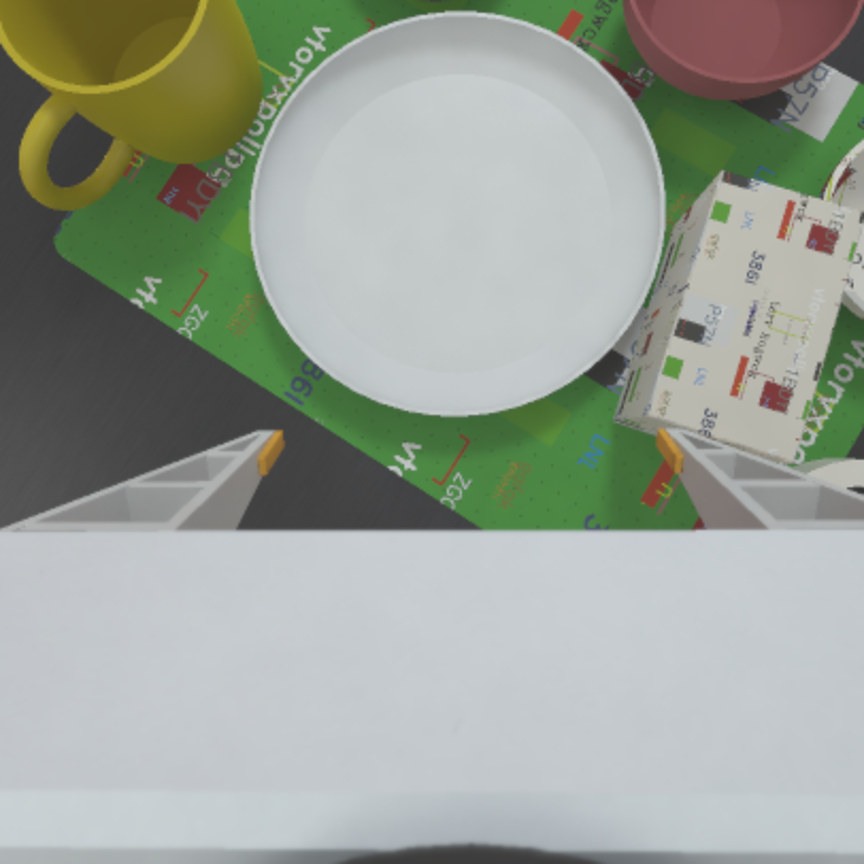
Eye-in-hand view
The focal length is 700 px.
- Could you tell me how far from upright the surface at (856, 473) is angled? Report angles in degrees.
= 89
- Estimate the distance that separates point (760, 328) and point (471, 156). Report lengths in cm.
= 16
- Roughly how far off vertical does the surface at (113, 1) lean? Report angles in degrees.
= 5
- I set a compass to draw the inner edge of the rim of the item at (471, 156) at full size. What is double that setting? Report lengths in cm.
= 18
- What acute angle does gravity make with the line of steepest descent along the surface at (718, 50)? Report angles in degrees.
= 90
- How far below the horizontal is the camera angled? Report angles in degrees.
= 85
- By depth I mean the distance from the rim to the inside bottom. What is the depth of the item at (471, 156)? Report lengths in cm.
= 2
